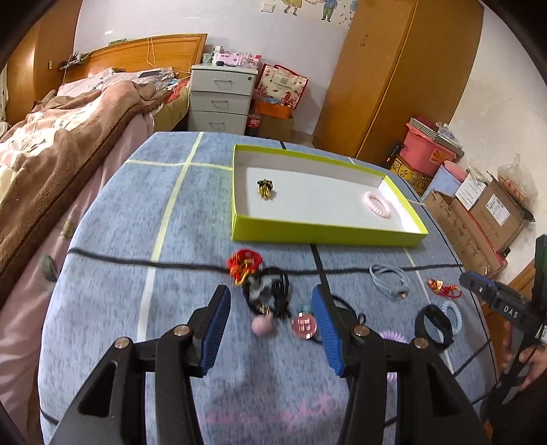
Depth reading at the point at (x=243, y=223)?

18.4cm.

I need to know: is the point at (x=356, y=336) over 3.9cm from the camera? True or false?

True.

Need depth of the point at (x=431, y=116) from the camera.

78.5cm.

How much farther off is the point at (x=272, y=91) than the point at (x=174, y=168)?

102.2cm.

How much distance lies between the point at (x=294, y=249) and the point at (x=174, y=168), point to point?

19.5cm.

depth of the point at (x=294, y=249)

21.1cm.

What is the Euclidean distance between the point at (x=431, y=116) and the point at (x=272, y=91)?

109.6cm.

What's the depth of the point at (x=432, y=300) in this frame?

20.6cm.

